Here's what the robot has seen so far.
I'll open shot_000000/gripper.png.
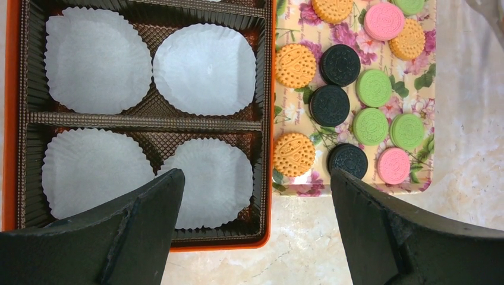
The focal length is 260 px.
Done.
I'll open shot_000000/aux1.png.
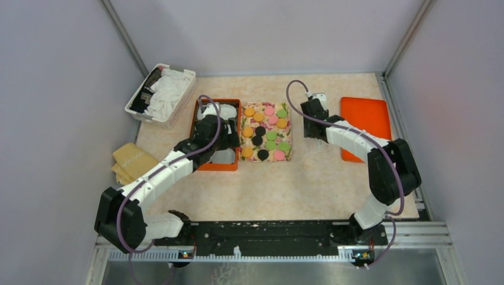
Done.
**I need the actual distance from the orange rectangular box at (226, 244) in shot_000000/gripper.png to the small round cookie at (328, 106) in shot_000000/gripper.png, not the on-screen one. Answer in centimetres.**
17.6

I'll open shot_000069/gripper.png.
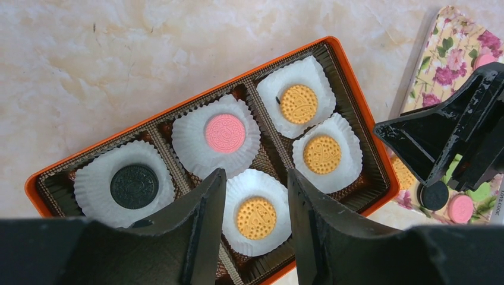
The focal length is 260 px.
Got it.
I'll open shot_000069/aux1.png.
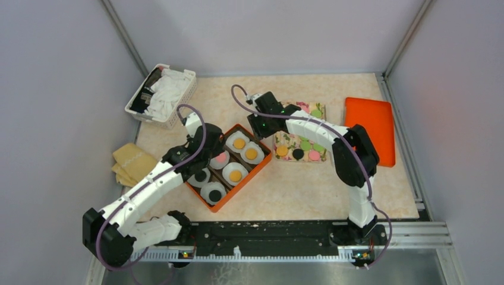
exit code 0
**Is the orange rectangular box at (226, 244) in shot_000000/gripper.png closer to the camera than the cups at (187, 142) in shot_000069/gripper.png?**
Yep

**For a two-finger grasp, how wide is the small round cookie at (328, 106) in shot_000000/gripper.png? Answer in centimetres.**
4.7

